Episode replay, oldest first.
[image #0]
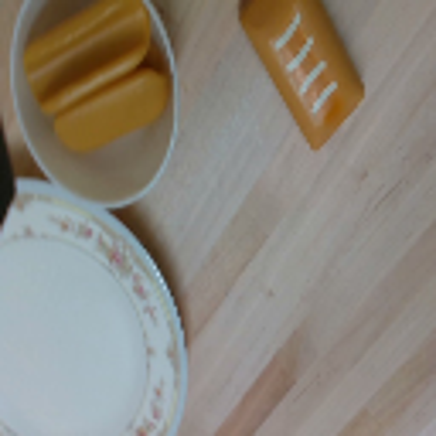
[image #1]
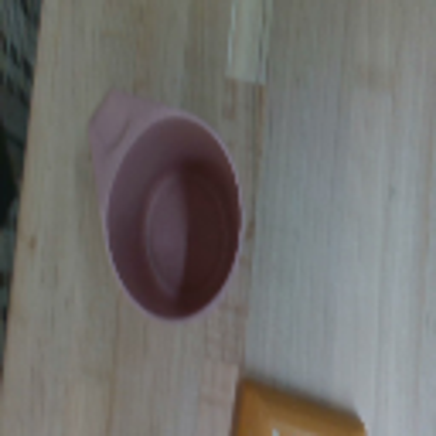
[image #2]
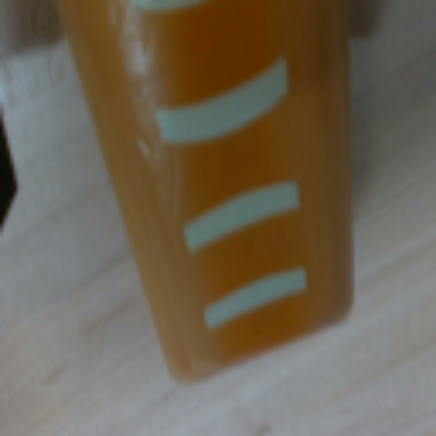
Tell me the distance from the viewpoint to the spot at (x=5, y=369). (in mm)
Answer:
117 mm.
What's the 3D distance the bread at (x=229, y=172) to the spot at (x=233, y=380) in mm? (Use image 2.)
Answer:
74 mm.
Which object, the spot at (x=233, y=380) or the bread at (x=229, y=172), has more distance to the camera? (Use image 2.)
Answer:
The spot at (x=233, y=380).
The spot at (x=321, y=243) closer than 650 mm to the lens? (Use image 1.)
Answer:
Yes.
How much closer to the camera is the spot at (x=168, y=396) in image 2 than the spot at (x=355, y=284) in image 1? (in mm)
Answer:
194 mm.
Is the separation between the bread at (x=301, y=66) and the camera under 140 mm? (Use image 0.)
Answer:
No.
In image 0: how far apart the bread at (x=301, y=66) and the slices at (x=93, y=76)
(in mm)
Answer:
145 mm.
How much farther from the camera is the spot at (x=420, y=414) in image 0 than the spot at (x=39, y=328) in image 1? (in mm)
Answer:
106 mm.
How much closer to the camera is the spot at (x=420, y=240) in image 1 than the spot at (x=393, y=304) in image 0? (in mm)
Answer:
66 mm.
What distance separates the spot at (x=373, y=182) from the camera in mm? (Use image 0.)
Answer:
352 mm.
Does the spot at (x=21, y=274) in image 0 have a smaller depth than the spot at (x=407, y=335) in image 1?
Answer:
No.
